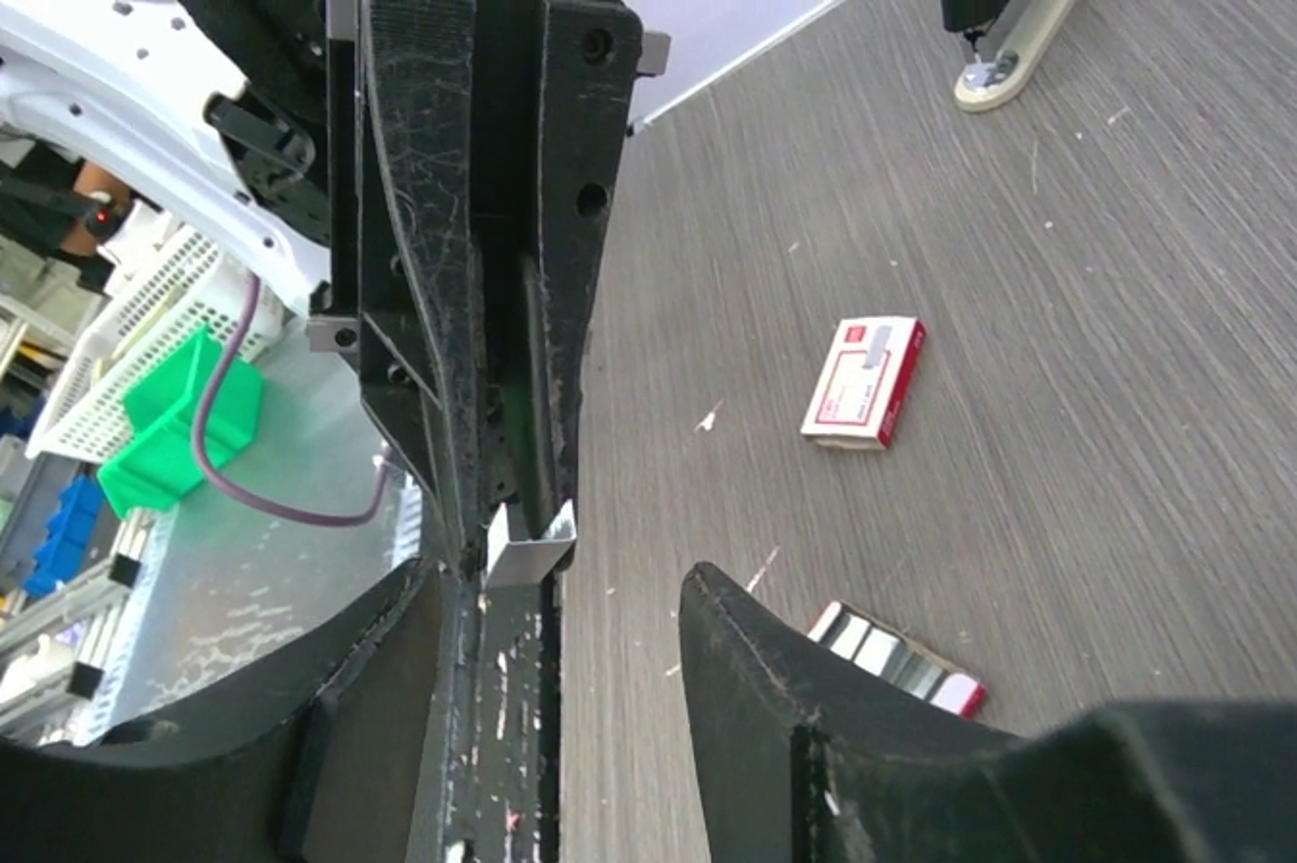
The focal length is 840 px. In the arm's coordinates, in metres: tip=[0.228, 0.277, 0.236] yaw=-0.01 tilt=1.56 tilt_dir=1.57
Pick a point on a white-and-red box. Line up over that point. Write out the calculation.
White-and-red box: at (850, 418)
Spot straight below the gripper: (912, 852)
Offset right in the image ≈ 0.022 m (measured in the arm's xy plane; from this camera angle, the point appears left of the landing spot)
Offset up in the image ≈ 0.183 m
Image right, in the arm's axes = (cos(yaw), sin(yaw)) = (cos(-0.01), sin(-0.01)) = (1.000, -0.010)
Image up, in the arm's axes = (-sin(yaw), cos(yaw)) = (0.010, 1.000)
Move = offset right * image right + offset up * image up = 0.022 * (1.000, -0.010) + 0.183 * (0.010, 1.000) = (0.024, 0.183) m
New position = tip + move = (0.228, 0.277) + (0.024, 0.183) = (0.252, 0.460) m
Length of the move = sqrt(0.024^2 + 0.183^2) = 0.185 m
Lined up before moving (within 0.02 m)? 0.185 >= 0.02, so no
